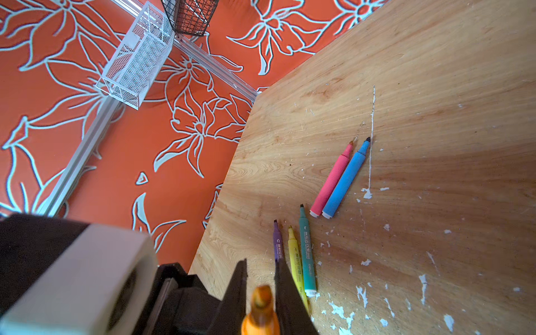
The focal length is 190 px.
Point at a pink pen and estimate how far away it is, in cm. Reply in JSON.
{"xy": [339, 166], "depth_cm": 28.5}
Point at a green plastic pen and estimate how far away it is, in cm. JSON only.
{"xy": [310, 283], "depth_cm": 24.7}
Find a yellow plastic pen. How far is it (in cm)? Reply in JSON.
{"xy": [294, 251], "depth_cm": 29.1}
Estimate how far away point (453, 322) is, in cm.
14.7
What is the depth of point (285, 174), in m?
0.411
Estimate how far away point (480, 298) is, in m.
0.141
